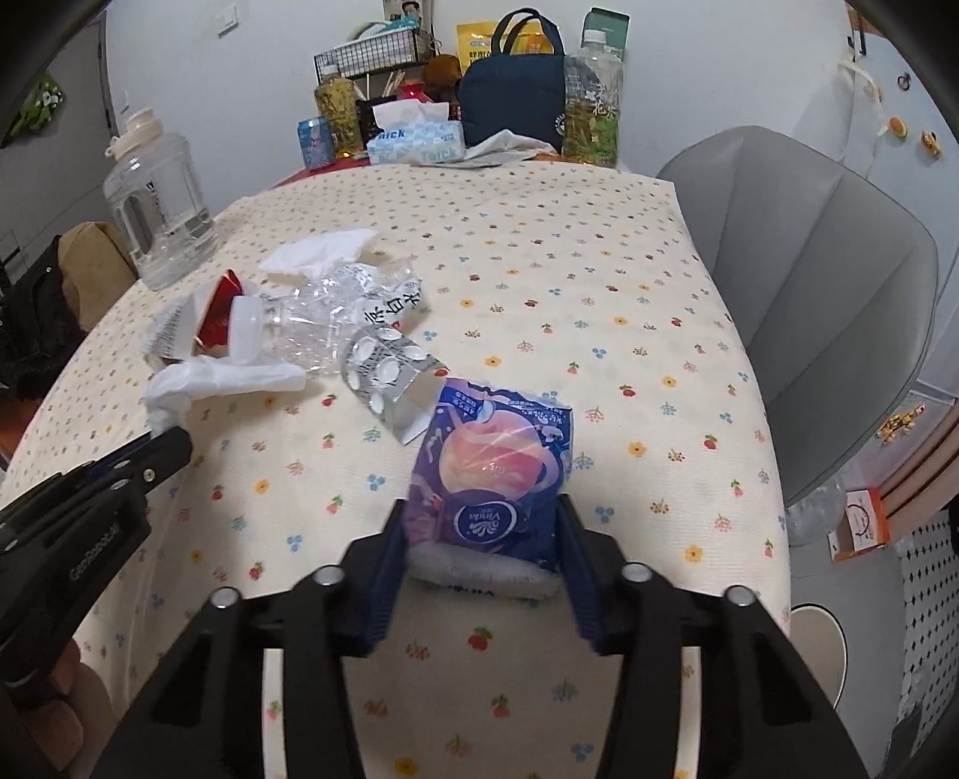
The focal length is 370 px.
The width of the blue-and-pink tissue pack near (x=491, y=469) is 4.8cm.
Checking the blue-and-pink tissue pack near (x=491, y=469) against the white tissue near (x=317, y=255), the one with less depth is the blue-and-pink tissue pack.
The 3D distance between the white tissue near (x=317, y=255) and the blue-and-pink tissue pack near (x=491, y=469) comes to 20.4cm.
